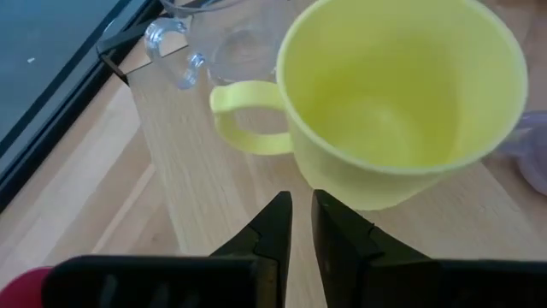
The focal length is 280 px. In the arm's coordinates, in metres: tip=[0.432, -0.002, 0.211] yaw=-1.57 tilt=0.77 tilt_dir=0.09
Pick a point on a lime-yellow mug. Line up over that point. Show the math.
Lime-yellow mug: at (399, 90)
Spot straight below the gripper: (302, 232)
Offset right in the image ≈ 0.055 m
Offset up in the image ≈ 0.066 m
Image right, in the arm's axes = (cos(yaw), sin(yaw)) = (cos(-1.57), sin(-1.57)) = (0.001, -1.000)
Image up, in the arm's axes = (-sin(yaw), cos(yaw)) = (1.000, 0.001)
Move = offset right × image right + offset up × image up = 0.055 × (0.001, -1.000) + 0.066 × (1.000, 0.001) = (0.066, -0.055) m
Target = tip + move = (0.432, -0.002) + (0.066, -0.055) = (0.498, -0.057) m
Length of the move = √(0.066² + (-0.055)²) = 0.086 m
Lined up already (within 0.02 m)? 0.086 ≥ 0.02, so no
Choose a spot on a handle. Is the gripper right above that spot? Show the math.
Handle: at (248, 94)
Spot straight below the gripper: (302, 232)
Offset right in the image ≈ -0.021 m
Offset up in the image ≈ 0.046 m
Image right, in the arm's axes = (cos(yaw), sin(yaw)) = (cos(-1.57), sin(-1.57)) = (0.001, -1.000)
Image up, in the arm's axes = (-sin(yaw), cos(yaw)) = (1.000, 0.001)
Move = offset right × image right + offset up × image up = -0.021 × (0.001, -1.000) + 0.046 × (1.000, 0.001) = (0.046, 0.021) m
Target = tip + move = (0.432, -0.002) + (0.046, 0.021) = (0.478, 0.019) m
Length of the move = √(0.046² + 0.021²) = 0.051 m
Lined up (within 0.02 m)? 0.051 ≥ 0.02, so no
